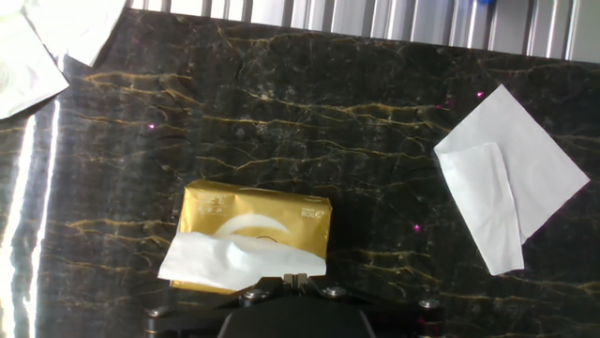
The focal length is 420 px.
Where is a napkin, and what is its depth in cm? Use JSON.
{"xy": [499, 144], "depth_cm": 42.4}
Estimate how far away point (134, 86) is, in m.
0.425
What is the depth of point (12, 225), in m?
0.430
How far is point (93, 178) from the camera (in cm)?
42.8
